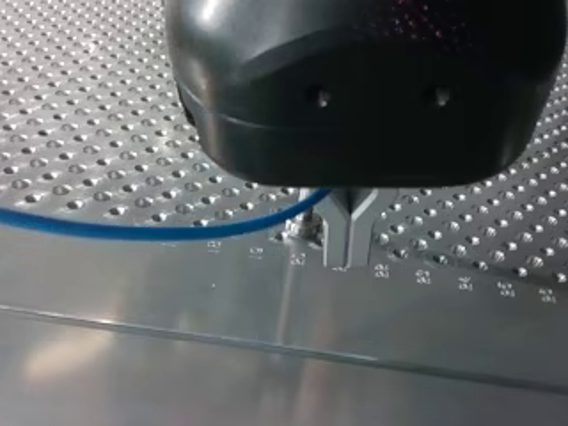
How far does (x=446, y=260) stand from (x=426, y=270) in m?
0.01

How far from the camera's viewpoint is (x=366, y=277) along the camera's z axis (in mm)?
246

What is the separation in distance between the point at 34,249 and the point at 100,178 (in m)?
0.06

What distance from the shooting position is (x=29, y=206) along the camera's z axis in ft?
0.84

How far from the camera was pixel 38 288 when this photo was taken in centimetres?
21.9

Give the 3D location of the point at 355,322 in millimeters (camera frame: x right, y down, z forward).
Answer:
(30, 46, 224)

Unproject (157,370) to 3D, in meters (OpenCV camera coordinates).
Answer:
(-0.045, 0.056, 0.194)

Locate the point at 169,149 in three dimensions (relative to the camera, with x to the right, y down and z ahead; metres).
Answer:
(-0.065, -0.036, 0.314)

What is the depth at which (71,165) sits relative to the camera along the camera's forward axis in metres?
0.29

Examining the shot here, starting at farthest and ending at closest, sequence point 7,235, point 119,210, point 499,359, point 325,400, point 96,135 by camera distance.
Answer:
point 96,135 > point 119,210 > point 7,235 > point 499,359 > point 325,400

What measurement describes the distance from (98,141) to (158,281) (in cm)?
12.0

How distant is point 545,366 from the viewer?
216 millimetres

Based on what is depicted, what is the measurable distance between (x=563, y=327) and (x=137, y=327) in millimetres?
183

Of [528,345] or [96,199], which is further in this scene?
[96,199]

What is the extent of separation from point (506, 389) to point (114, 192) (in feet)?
0.66

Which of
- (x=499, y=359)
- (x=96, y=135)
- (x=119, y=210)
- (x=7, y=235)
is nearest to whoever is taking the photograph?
(x=499, y=359)

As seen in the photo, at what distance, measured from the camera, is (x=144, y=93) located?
0.37 metres

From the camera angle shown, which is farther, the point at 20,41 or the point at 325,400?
the point at 20,41

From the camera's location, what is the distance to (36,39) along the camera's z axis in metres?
0.41

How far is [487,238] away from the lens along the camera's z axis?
282 millimetres

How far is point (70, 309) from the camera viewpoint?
0.21 m

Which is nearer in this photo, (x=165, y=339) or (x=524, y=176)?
(x=165, y=339)

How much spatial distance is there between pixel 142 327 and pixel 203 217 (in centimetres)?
7.4
